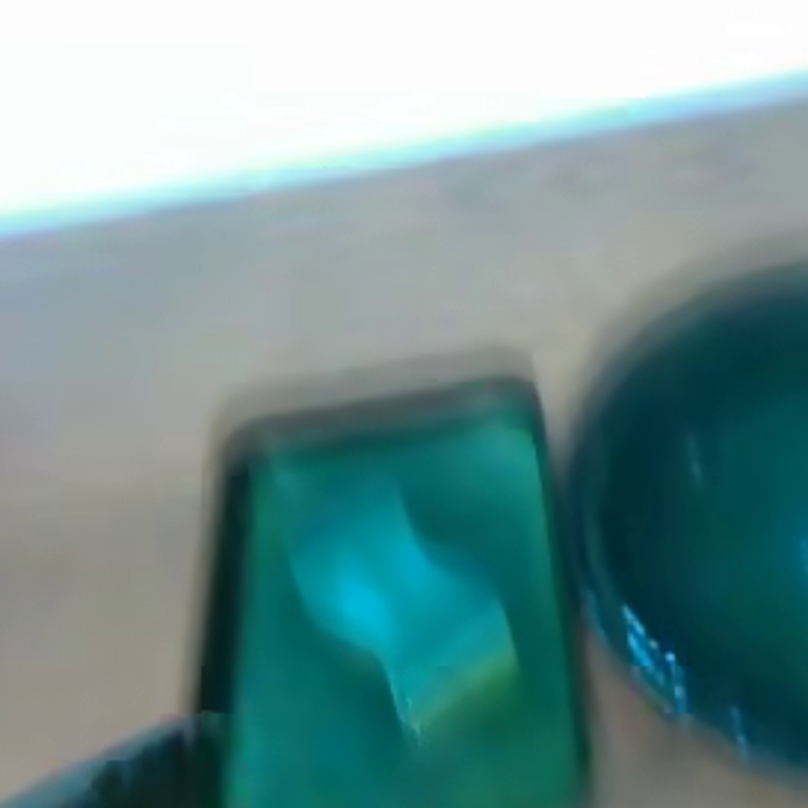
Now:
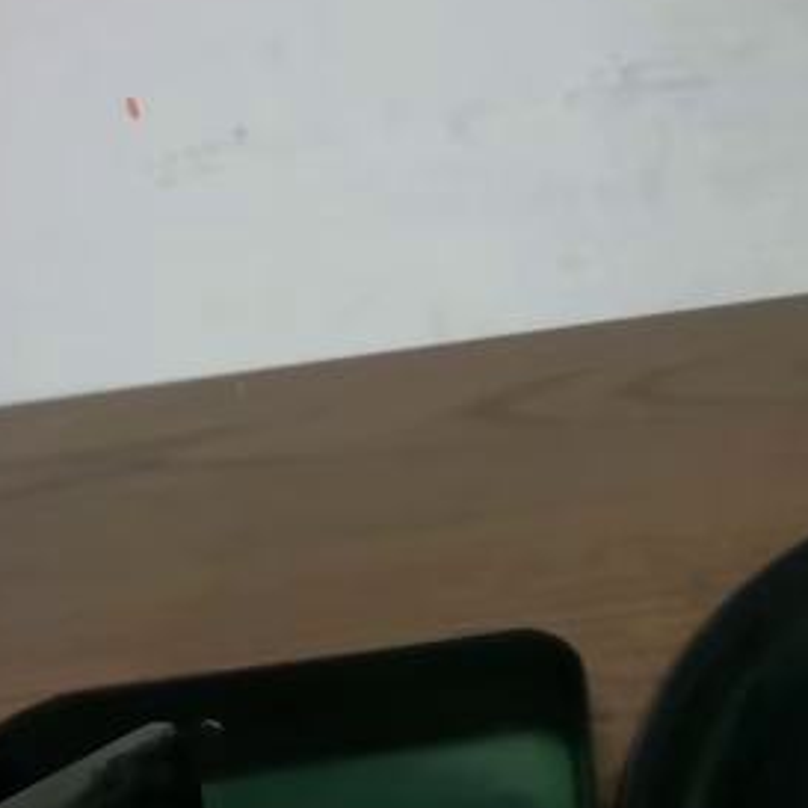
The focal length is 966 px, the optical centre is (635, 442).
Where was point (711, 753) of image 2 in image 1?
[610, 436]
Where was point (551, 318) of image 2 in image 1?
[501, 110]
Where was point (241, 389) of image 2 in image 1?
[272, 175]
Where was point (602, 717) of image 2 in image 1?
[552, 417]
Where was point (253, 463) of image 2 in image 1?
[301, 244]
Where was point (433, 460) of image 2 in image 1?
[429, 241]
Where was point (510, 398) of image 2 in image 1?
[476, 186]
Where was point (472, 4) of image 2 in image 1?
out of view
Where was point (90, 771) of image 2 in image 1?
on the gripper
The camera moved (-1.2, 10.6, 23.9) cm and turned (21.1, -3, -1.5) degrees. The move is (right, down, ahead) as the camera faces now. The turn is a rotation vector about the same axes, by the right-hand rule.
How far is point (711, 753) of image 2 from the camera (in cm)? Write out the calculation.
Same point in image 1: (610, 436)
Lens distortion: small
Without the rotation = (610, 436) rotated by (-21.1, 3, 1.5) degrees = (656, 808)
Shift in x = 656 - 711 = -55 px
Pixels from centre = 656 - 635 = 21 px
Depth = (focal length · move right - pixels from centre · move ahead) / shift = (966 · (-1.2) - 21 · 23.9) / (-55) = (-1159.2 - 501.9) / (-55) = -1661.1 / (-55) = 30.2 cm
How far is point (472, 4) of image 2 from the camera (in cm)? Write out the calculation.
Same point in image 1: out of view, so can't triangulate
Depth ≈ 51.7 cm
